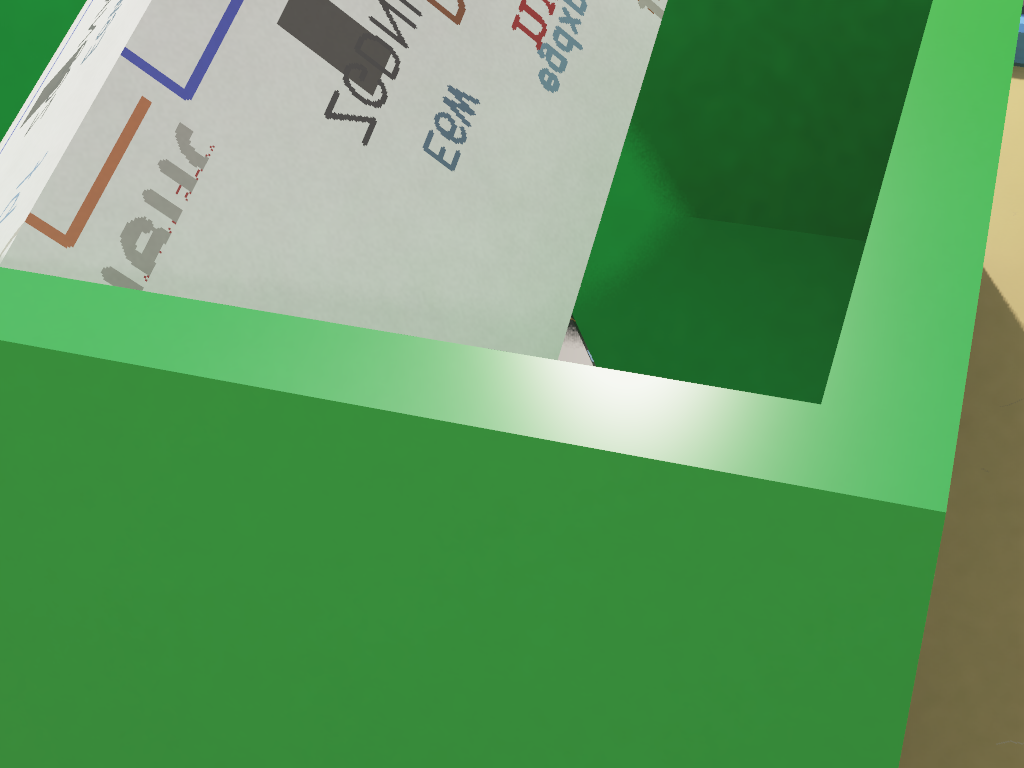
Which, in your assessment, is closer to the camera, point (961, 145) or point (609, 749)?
point (609, 749)

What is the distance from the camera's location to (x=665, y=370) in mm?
342

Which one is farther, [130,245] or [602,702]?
[130,245]

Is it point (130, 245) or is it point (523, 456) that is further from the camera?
point (130, 245)

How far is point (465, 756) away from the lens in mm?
157

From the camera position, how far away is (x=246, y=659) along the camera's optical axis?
0.159 meters

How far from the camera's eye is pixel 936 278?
0.150m

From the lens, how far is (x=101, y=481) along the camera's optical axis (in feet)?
0.494

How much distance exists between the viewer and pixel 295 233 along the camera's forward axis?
197 millimetres

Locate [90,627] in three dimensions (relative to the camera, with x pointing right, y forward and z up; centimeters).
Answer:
(-4.5, 16.4, -2.6)

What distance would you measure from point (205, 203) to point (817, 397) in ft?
0.586

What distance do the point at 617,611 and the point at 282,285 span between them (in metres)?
0.075

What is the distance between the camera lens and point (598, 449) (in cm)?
12.8

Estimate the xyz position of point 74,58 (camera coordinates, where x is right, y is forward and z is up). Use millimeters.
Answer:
(-66, 232, 49)

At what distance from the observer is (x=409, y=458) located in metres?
0.136

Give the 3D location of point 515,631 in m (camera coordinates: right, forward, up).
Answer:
(0.000, 0.144, -0.023)

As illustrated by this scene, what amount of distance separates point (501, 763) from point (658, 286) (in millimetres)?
228

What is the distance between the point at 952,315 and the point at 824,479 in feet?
0.095

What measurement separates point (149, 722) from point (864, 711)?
8.0 cm

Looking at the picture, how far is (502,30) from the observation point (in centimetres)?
23.3

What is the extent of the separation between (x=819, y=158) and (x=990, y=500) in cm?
10.6
